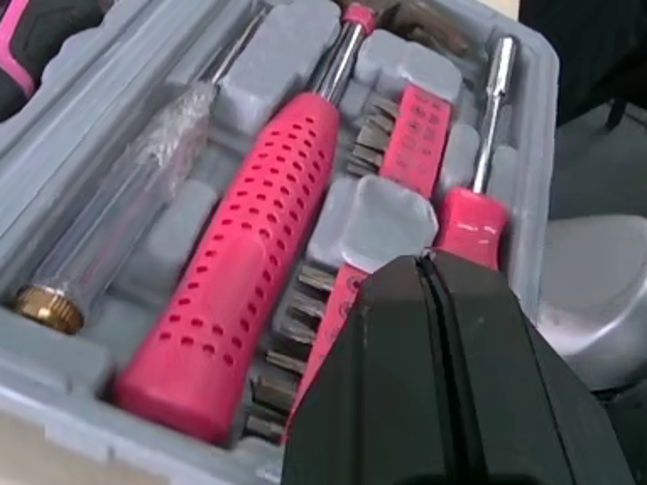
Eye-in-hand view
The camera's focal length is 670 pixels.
Query: Which one is deeper in the image, the pink hammer at <240, 271> or the spot at pixel <149, 370>?
[A] the pink hammer at <240, 271>
[B] the spot at pixel <149, 370>
Result: [A]
Query: Which one is deeper in the image, the spot at pixel <29, 163> or the spot at pixel <610, 242>?
[A] the spot at pixel <610, 242>
[B] the spot at pixel <29, 163>
Result: [A]
Query: Which one is deeper in the image, the spot at pixel <68, 223> or the spot at pixel <455, 340>?
[A] the spot at pixel <68, 223>
[B] the spot at pixel <455, 340>
Result: [A]
Query: Which one is deeper in the image, the spot at pixel <157, 44> or the spot at pixel <595, 425>?
[A] the spot at pixel <157, 44>
[B] the spot at pixel <595, 425>
Result: [A]
Query: how far is the spot at pixel <149, 370> from the pink hammer at <240, 271> in real life
[A] 18 millimetres
[B] 11 millimetres
[C] 6 millimetres
[D] 31 millimetres
Result: [D]
Query: What's the spatial distance between the spot at pixel <595, 425> and the spot at pixel <157, 44>?
[A] 151 millimetres
[B] 249 millimetres
Result: [A]
Query: How distant is the spot at pixel <610, 242> from the spot at pixel <68, 223>?
[A] 95 millimetres
[B] 284 millimetres
[C] 165 millimetres
[D] 491 millimetres
Result: [B]
